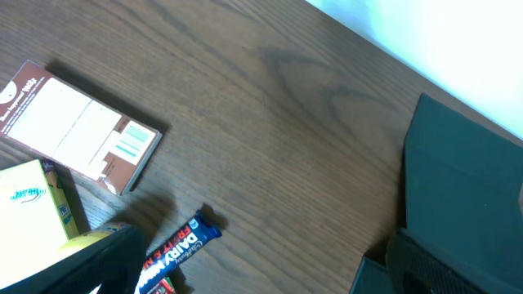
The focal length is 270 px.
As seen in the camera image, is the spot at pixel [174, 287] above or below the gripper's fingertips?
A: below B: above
A
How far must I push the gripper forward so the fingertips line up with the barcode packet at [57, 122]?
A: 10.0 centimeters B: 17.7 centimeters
B
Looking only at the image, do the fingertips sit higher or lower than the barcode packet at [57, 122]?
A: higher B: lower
B
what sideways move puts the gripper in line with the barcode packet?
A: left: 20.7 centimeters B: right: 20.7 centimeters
A
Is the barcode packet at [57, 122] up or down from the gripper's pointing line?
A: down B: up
A
